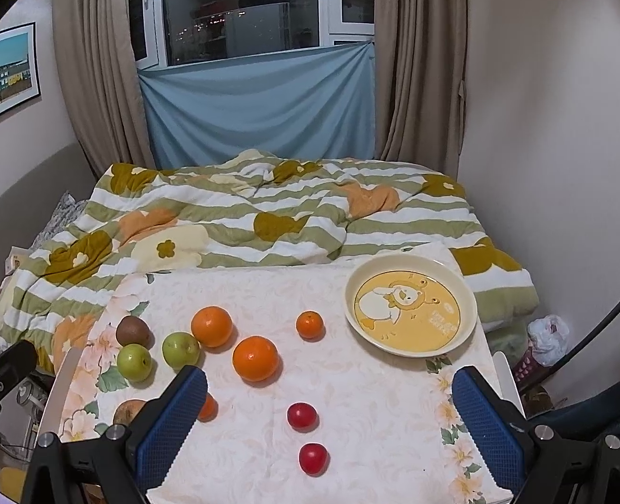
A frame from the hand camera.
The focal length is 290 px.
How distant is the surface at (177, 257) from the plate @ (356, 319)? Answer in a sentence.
A string stretched from the plate @ (356, 319) to the surface at (177, 257) would measure 26.2 in.
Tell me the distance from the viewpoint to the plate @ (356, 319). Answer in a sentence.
The picture puts the plate @ (356, 319) at a depth of 15.3 in.
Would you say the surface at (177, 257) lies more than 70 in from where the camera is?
no
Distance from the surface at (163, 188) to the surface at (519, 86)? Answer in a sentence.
Measured in 3D, the distance from the surface at (519, 86) to the surface at (163, 188) is 53.9 in.
